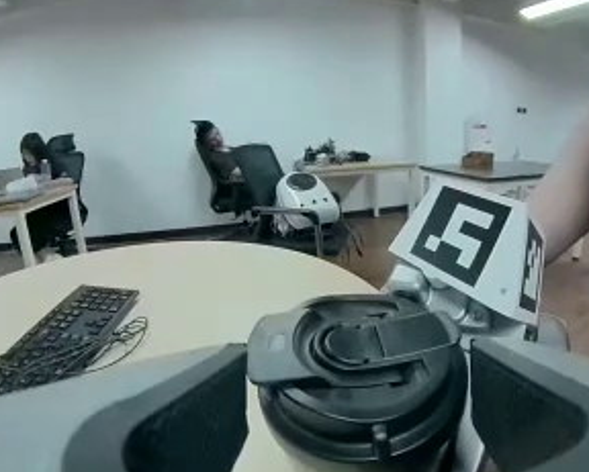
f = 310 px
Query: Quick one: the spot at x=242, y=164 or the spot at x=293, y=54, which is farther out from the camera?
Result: The spot at x=293, y=54.
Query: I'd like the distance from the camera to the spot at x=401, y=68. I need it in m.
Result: 3.07 meters.
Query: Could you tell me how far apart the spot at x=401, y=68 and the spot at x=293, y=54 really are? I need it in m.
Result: 1.27 meters.
